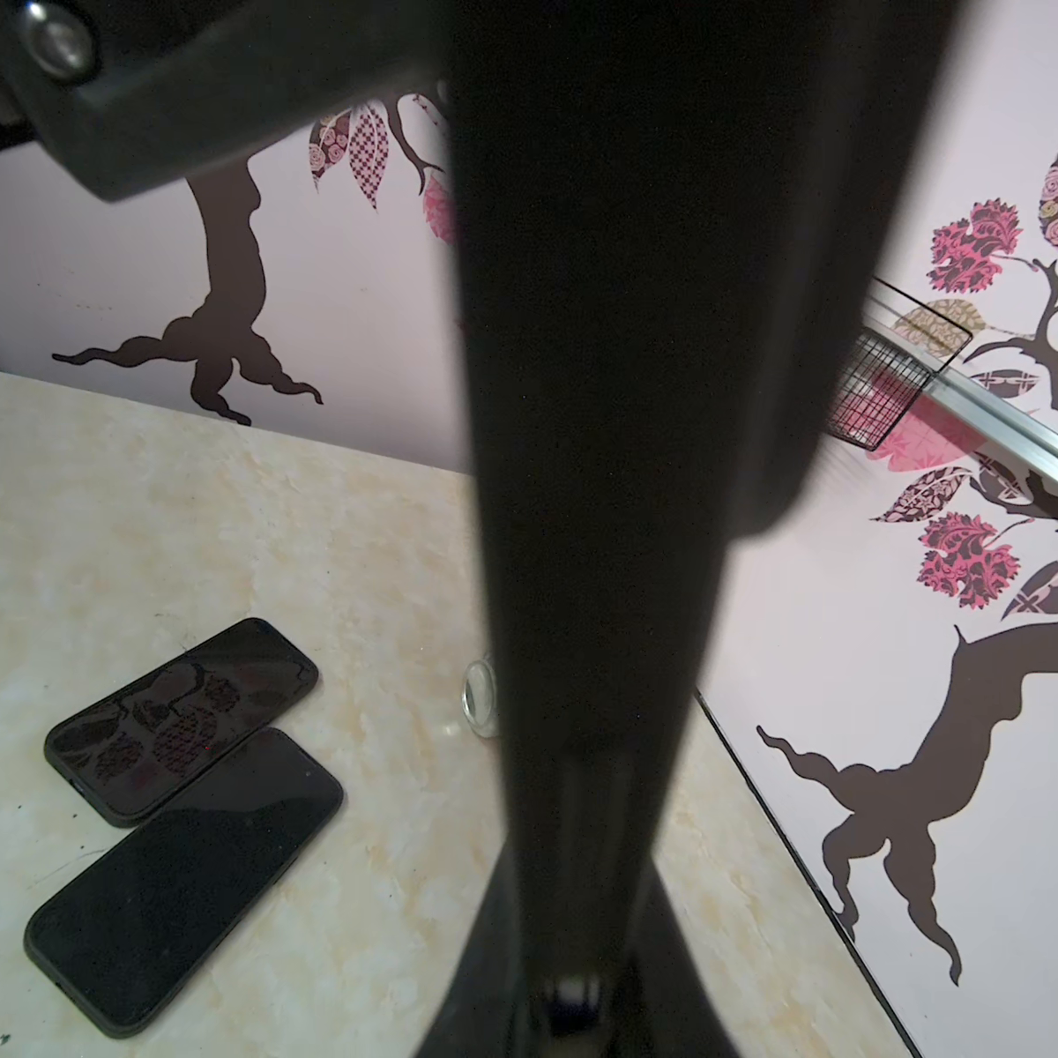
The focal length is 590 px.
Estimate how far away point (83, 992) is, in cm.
26.8
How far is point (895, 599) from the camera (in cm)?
60.7
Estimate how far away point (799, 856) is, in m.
0.626
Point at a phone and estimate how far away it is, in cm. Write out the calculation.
Pixel: (135, 923)
Edge pixels: (140, 827), (236, 923)
Size in pixels = √((236 - 140)² + (923 - 827)²) = 136 px
Real size ≈ 7.2 cm
Distance = focal length · real size / size in pixels = 590 · 7.2 / 136 = 31.2 cm
